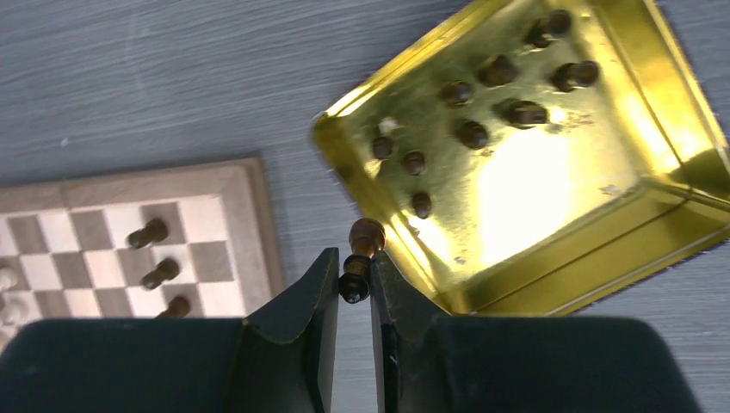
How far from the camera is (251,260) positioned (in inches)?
10.23

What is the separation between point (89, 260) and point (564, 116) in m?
0.35

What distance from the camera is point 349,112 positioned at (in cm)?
24.4

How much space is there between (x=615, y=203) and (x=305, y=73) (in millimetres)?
217

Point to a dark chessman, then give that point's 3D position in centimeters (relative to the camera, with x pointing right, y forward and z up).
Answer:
[365,237], at (0.2, 16.8, -1.2)

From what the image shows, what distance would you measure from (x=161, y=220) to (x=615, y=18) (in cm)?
30.5

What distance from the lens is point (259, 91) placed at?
25.3cm

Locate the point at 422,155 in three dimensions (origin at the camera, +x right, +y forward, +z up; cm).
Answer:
(3.9, 23.9, 3.6)

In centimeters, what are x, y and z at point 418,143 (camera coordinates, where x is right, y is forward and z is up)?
(3.8, 24.3, 4.4)

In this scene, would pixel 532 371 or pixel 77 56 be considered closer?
pixel 532 371

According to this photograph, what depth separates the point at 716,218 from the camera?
19.8 centimetres

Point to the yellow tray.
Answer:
(585, 249)

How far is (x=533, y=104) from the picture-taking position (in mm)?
204

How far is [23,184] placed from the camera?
30.0cm

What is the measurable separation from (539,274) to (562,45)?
14.6 centimetres

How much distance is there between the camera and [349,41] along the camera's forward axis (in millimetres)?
236

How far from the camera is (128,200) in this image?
0.26 m

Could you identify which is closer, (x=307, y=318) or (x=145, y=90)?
(x=307, y=318)
